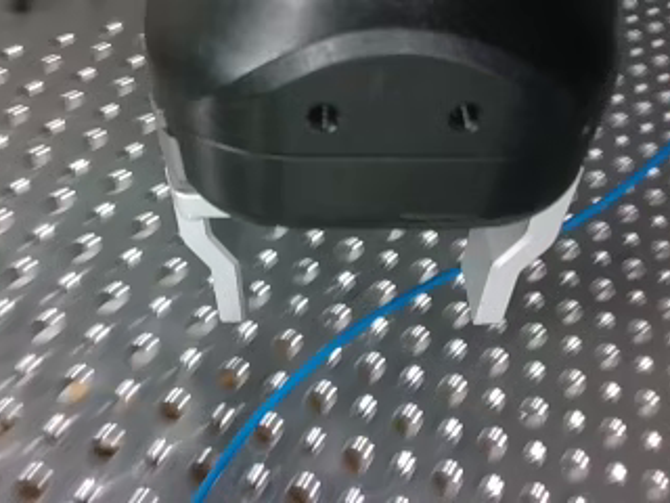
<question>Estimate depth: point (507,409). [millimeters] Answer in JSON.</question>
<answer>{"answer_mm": 209}</answer>
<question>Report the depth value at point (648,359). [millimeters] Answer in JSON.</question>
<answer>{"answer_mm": 235}</answer>
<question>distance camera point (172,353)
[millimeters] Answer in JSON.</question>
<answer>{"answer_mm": 191}</answer>
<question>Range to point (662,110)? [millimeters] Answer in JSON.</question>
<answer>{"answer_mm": 318}</answer>
